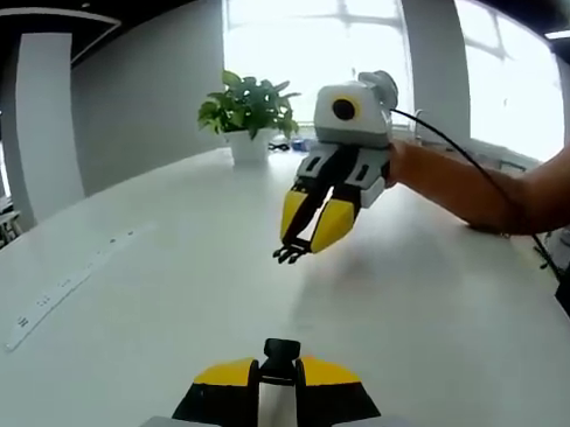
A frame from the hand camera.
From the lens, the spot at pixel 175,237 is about 32.5 cm away.
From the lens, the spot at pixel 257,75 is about 215.0 cm away.
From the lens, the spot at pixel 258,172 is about 73.1 cm away.
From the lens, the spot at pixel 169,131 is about 229.6 cm away.
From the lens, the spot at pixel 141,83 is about 211.7 cm away.
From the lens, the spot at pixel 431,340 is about 14.2 cm away.
